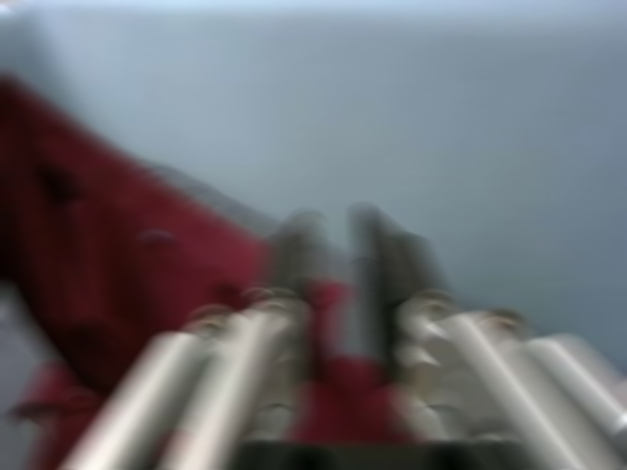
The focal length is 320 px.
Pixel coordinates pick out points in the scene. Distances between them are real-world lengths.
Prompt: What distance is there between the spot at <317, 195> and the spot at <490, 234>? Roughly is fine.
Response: 33 centimetres

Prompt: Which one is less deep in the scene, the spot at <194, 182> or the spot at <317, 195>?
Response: the spot at <317, 195>

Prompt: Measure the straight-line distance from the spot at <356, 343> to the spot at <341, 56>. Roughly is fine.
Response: 36 centimetres

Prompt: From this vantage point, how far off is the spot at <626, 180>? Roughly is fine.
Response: 39 centimetres

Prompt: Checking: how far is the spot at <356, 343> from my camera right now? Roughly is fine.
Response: 51 centimetres

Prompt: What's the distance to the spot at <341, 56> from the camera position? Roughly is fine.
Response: 54 centimetres

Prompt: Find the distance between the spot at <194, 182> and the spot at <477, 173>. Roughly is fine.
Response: 74 centimetres

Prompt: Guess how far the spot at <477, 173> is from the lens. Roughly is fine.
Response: 48 centimetres

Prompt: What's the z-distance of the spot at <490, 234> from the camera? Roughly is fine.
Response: 50 centimetres

